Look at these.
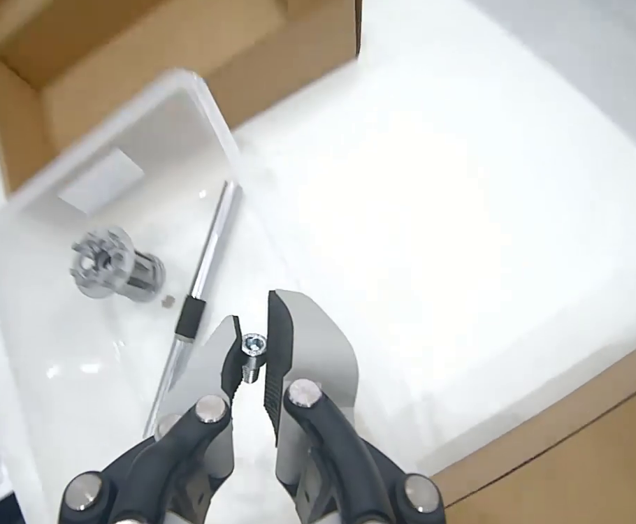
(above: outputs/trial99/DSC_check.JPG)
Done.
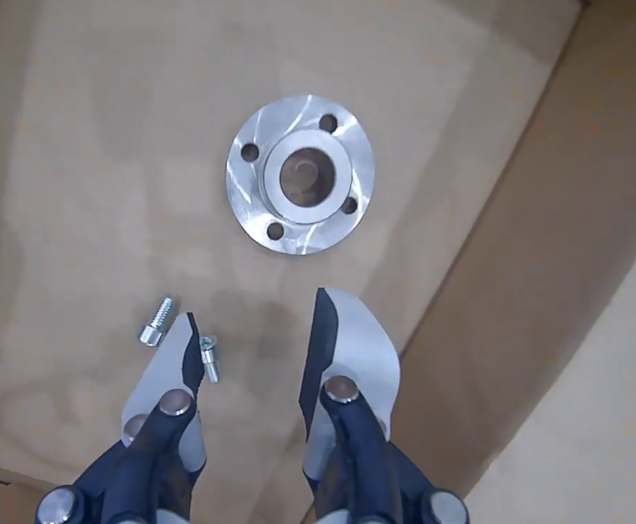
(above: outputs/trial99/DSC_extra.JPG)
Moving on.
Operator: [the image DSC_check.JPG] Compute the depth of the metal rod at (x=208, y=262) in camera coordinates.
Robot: approximately 10.7 inches
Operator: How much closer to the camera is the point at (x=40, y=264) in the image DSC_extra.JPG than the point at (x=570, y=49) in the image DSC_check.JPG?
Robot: 5.8 inches
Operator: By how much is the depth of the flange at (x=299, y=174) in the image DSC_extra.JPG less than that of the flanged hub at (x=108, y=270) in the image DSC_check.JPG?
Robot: 4.4 inches
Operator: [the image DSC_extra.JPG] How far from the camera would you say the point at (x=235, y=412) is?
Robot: approximately 6.2 inches
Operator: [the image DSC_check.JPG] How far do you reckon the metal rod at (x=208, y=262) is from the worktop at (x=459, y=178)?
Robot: approximately 8.0 inches
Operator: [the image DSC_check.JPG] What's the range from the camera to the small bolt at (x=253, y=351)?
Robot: approximately 4.6 inches
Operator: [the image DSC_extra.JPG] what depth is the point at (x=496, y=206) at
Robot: approximately 5.7 inches
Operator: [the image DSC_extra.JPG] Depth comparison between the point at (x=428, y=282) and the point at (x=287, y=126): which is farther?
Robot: the point at (x=428, y=282)
